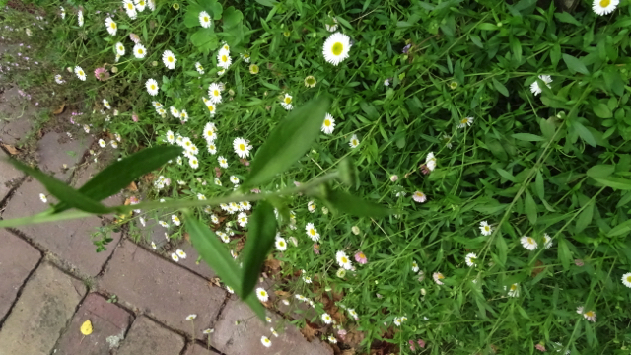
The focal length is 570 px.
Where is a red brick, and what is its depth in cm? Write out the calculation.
Location: (162, 289)
Edges: (108, 263), (216, 316)
Apparent size = √((216 - 108)² + (316 - 263)²) = 120 px
Real size ≈ 19.0 cm
Distance from the camera = focal length · real size / apparent size = 570 · 19.0 / 120 = 90.2 cm
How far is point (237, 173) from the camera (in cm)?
78.4
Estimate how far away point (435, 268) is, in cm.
69.3
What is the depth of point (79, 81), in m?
0.90
